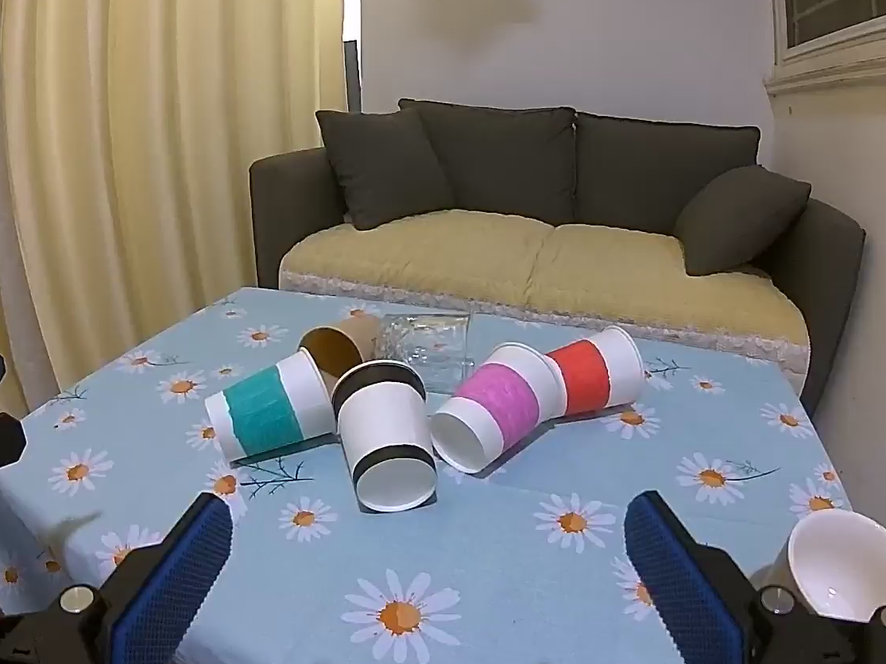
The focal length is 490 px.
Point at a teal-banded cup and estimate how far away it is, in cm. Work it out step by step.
Pixel: (281, 405)
Edge pixels: (257, 372), (284, 446)
Span in the image = √((284 − 257)² + (446 − 372)²) = 79 px
Physical span ≈ 6.0 cm
Distance = focal length × physical span / span in the image = 490 × 6.0 / 79 = 37.2 cm
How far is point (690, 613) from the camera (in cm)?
7.3
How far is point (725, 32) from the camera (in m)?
0.993
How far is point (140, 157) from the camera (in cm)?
90.3
